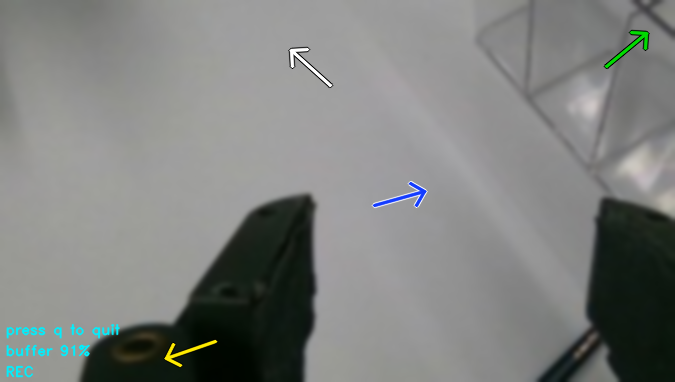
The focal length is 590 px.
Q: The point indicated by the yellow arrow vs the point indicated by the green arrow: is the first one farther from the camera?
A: No.
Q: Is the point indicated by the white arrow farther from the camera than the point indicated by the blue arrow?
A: Yes.
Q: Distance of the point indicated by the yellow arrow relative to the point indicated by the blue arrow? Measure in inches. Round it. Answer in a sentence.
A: A straight line from the point indicated by the blue arrow to the point indicated by the yellow arrow would be 7 inches long.
